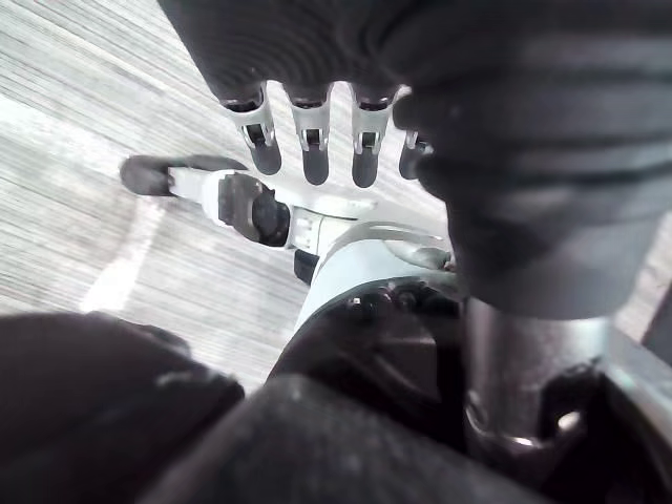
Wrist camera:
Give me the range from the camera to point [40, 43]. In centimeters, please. around 45.9cm
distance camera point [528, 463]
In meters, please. around 0.068m
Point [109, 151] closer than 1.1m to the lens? yep
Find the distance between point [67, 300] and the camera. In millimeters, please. around 517mm
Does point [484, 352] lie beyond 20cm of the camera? nope
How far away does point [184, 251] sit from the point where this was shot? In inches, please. around 21.8in
